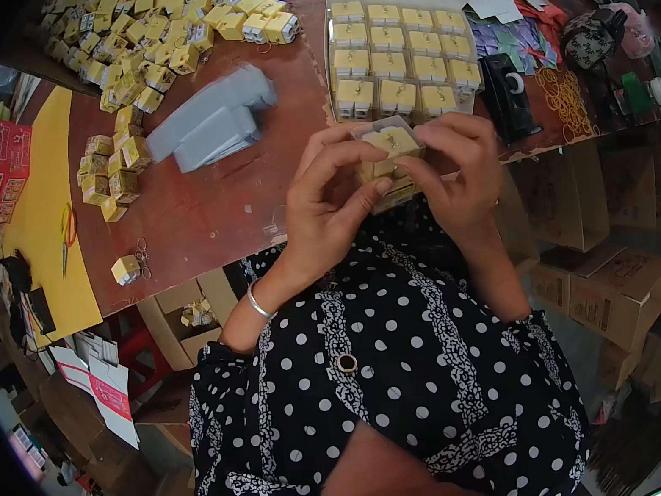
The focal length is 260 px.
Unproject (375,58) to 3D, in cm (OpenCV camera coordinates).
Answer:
(5.1, -24.0, 26.5)

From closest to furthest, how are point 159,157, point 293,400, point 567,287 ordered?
1. point 293,400
2. point 159,157
3. point 567,287

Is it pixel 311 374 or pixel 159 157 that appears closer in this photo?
pixel 311 374

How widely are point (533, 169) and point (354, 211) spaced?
1038 mm

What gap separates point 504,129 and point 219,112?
17.43 inches

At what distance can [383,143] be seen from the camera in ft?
0.697

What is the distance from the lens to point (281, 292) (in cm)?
27.4

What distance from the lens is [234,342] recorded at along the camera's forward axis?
1.044ft

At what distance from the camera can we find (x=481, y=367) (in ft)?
0.581

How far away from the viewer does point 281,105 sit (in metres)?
0.360

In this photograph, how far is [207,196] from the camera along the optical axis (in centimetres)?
38.5

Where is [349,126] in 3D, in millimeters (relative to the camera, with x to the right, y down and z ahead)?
(16, -111, 222)

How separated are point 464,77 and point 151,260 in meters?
0.588

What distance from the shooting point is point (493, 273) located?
0.844 ft

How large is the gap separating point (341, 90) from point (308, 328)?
0.883 ft

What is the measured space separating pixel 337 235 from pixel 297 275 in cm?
6.4

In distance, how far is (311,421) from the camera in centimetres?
17.8

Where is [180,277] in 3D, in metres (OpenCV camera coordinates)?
(-0.266, 0.052, 0.406)

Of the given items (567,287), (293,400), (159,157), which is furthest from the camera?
(567,287)

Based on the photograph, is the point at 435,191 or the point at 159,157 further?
the point at 159,157

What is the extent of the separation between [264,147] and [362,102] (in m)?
0.168

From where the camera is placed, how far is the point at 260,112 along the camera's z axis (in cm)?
36.0

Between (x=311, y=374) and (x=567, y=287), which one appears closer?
(x=311, y=374)
